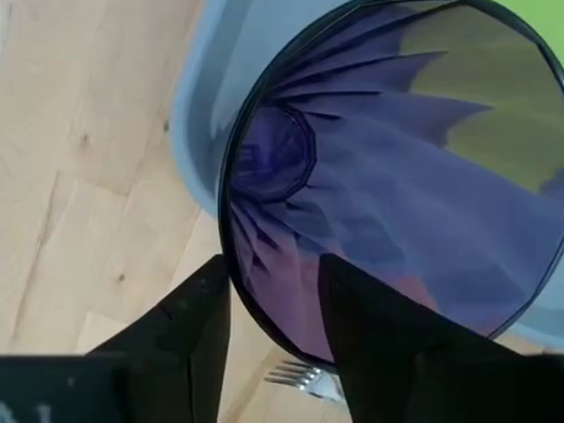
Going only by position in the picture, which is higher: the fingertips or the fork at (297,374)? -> In the picture, the fingertips appear higher than the fork at (297,374).
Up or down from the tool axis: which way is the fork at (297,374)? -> You'd move down.
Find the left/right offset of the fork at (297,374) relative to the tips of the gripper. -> It comes to 31mm to the right.
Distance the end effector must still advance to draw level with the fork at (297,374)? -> Close to 154mm.
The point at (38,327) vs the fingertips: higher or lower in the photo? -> In the photo, the point at (38,327) appears lower than the fingertips.
